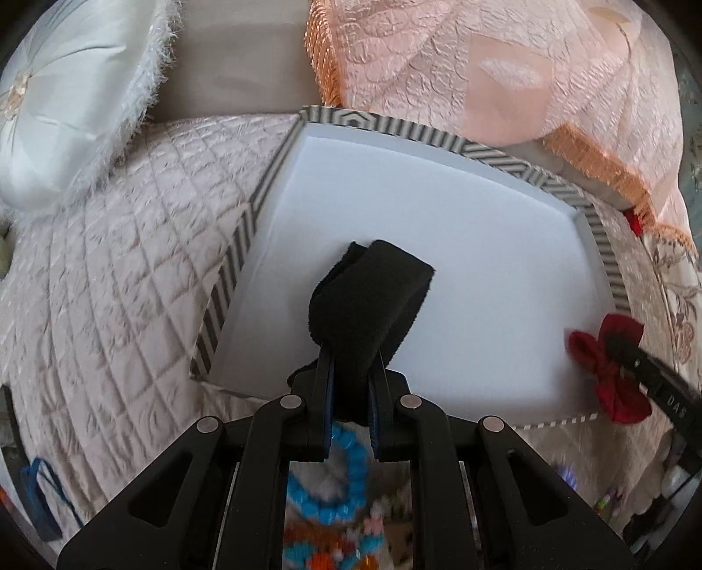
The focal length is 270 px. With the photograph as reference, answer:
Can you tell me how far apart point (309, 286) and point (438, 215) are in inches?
4.51

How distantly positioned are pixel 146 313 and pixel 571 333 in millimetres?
325

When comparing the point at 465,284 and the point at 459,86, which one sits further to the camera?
the point at 459,86

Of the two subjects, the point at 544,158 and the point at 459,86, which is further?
the point at 544,158

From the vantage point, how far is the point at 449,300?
0.17 meters

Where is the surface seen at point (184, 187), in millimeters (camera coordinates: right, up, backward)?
(-145, 89, -197)

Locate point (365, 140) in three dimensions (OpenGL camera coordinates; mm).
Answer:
(16, 134, -220)

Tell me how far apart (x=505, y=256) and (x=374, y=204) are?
113mm

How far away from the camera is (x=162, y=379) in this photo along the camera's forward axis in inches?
5.11

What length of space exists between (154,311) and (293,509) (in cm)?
14.9

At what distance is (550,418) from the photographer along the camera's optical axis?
0.14m

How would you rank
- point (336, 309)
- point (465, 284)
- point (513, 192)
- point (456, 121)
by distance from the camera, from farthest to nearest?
point (456, 121)
point (513, 192)
point (465, 284)
point (336, 309)

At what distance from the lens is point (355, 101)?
0.24 m

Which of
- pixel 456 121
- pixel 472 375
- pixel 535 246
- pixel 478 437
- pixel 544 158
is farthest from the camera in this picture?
pixel 544 158

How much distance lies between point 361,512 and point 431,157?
0.28 m

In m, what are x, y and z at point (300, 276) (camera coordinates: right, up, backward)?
(-0.029, 0.007, -0.164)

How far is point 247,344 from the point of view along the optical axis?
144 mm

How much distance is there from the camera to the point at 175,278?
6.30 inches

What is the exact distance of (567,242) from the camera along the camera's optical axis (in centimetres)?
21.4

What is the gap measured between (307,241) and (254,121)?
21.3 cm

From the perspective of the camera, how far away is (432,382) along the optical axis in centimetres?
14.3

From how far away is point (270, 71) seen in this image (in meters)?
0.24

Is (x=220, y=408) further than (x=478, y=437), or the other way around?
(x=220, y=408)
